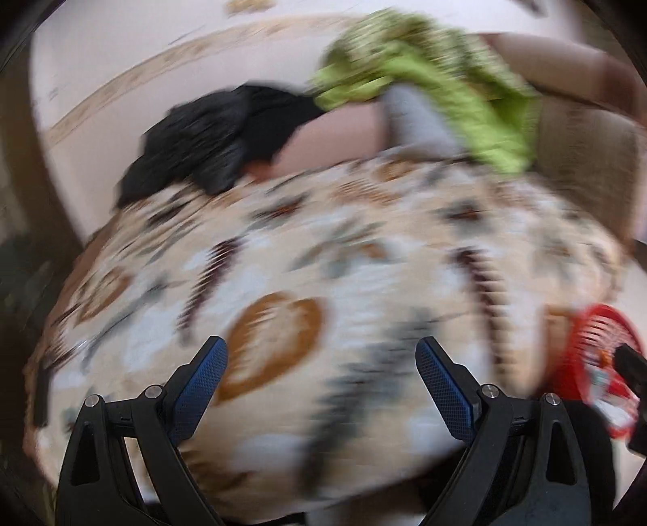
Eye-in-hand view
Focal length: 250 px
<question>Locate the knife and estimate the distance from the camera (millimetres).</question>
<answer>not in frame</answer>
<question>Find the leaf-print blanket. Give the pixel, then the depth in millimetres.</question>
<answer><323, 263>, 343mm</answer>
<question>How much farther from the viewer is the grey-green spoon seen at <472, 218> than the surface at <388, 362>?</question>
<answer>not visible</answer>
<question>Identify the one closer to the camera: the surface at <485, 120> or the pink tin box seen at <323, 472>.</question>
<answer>not in view</answer>
